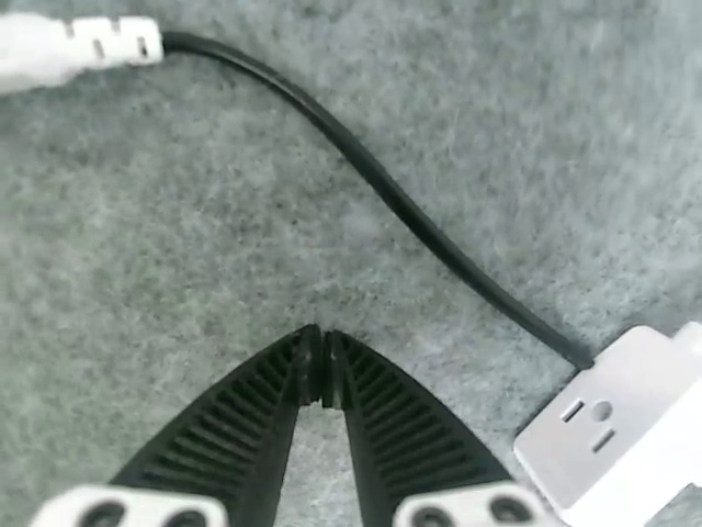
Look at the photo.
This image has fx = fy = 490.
[INFO] camera range to pixel (292, 97): 10 centimetres.
[INFO] d(pixel (314, 434), pixel (575, 368)): 7 centimetres.
[INFO] pixel (31, 437) camera depth: 12 centimetres.
[INFO] greater camera distance (pixel (239, 159), pixel (314, 434)): Pixel (314, 434).
[INFO] distance from camera to pixel (575, 368): 14 centimetres.
[INFO] pixel (77, 246) depth: 11 centimetres.
[INFO] estimated depth of pixel (27, 441): 12 centimetres.
